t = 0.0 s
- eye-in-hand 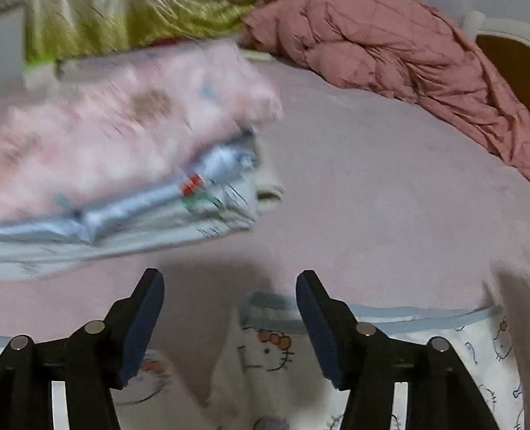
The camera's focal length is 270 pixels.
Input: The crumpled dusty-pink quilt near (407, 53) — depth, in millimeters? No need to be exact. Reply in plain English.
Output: Looks like 550 mm.
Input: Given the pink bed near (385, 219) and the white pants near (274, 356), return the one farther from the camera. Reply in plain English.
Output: Probably the pink bed.
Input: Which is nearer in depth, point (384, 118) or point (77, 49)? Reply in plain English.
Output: Should be point (384, 118).
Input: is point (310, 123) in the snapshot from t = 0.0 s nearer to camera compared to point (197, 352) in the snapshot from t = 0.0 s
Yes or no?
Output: No
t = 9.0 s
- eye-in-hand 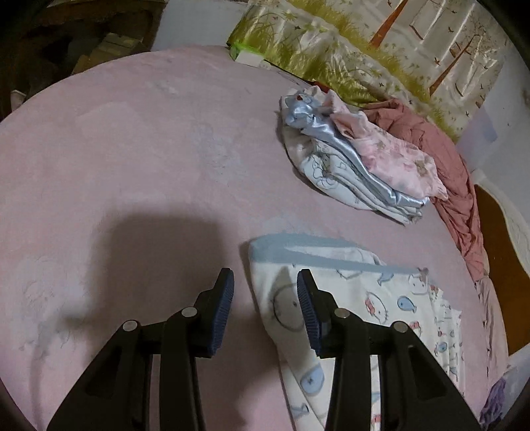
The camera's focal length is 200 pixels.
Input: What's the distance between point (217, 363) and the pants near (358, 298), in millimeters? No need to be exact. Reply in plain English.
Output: Roughly 133 mm.
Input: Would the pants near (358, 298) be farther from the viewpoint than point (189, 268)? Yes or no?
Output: Yes
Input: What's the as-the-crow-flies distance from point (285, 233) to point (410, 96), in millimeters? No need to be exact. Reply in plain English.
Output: ~1125 mm
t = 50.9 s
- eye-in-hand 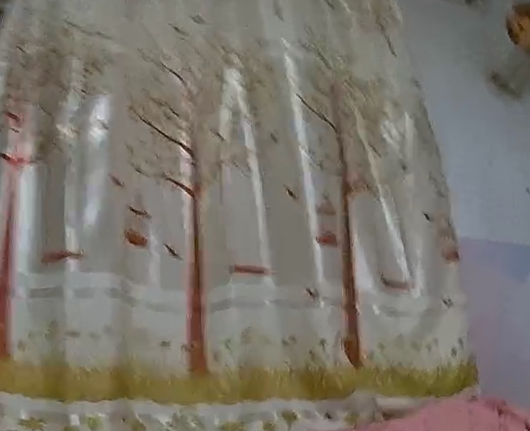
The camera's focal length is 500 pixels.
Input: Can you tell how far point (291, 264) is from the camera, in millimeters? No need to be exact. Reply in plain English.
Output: Estimated at 1298 mm.
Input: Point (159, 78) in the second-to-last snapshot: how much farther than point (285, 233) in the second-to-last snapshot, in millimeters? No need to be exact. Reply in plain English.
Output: Point (159, 78) in the second-to-last snapshot sits 88 mm further back.
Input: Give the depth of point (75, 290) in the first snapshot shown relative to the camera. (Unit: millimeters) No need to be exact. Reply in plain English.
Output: Looks like 162 mm.
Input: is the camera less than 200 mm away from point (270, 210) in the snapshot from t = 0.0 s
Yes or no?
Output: No
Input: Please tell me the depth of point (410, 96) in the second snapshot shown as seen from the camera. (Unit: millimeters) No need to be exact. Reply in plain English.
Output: It's 704 mm away.
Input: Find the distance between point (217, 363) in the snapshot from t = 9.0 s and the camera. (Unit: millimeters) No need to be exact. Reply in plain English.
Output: Somewhere near 96 mm.
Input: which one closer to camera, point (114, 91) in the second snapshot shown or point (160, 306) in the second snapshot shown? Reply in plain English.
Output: Closer: point (160, 306) in the second snapshot shown
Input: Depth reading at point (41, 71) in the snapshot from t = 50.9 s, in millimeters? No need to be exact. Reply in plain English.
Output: Looks like 1303 mm.
